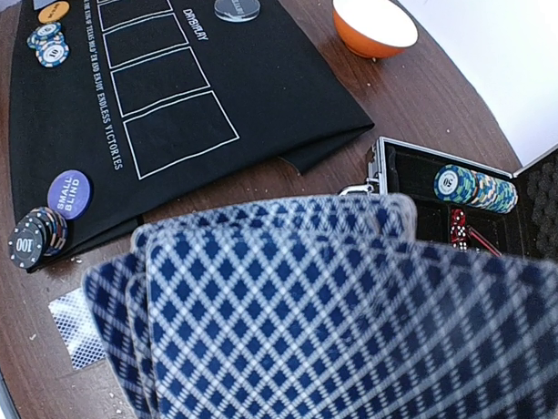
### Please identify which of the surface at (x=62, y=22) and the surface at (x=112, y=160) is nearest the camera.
The surface at (x=112, y=160)

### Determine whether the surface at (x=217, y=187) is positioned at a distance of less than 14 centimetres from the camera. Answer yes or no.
No

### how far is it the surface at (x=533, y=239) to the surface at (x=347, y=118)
26.7 centimetres

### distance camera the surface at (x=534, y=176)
28.6 centimetres

